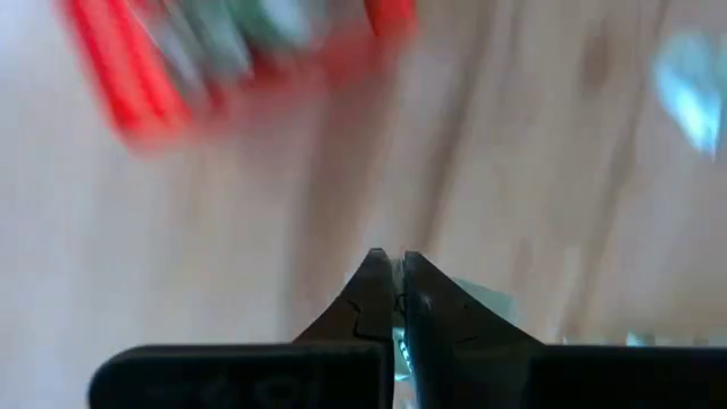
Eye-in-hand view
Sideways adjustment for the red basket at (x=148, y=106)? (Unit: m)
0.119 m left
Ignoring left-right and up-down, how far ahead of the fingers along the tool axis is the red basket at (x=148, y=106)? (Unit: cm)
9.2 cm
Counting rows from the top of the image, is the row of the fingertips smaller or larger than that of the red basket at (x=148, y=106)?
larger
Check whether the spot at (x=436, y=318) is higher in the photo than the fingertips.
no
